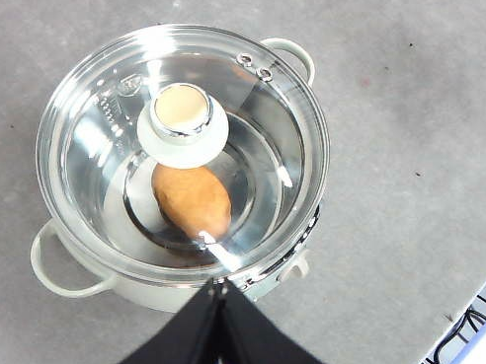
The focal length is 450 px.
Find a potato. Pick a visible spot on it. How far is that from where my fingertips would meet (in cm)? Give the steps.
Where the fingertips would meet: at (218, 292), depth: about 13.3 cm
Potato: at (191, 201), depth: about 39.8 cm
Forward = object depth - fingertip depth = 39.8 - 13.3 = 26.5 cm
Right of the fingertips: about -2.5 cm
Down from the fingertips: about -2.7 cm
Total distance = sqrt(forward^2 + right^2 + down^2) = sqrt(26.5^2 + (-2.5)^2 + (-2.7)^2) = 26.8 cm
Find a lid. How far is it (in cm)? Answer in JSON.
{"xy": [181, 151], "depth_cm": 33.2}
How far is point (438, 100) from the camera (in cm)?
56.1
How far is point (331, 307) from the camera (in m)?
0.47
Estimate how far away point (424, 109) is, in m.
0.56
